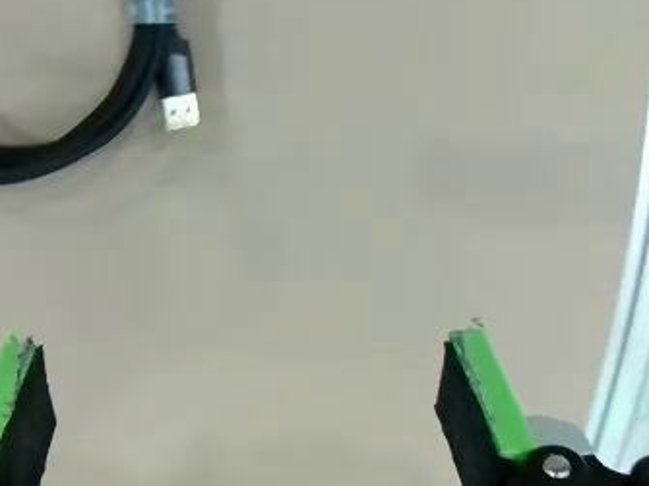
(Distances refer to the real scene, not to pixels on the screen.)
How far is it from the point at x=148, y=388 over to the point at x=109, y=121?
12.5 cm
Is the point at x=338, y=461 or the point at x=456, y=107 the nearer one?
That would be the point at x=456, y=107.
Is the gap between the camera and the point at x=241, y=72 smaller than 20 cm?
no
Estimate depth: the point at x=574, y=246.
The point at x=574, y=246 sits about 31.0 cm away.
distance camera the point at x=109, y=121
25.9 cm from the camera.
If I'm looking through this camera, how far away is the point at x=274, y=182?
It's about 28.7 cm away.
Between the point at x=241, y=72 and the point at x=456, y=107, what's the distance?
About 8.9 cm.
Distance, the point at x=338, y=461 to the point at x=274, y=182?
Approximately 14.1 cm.
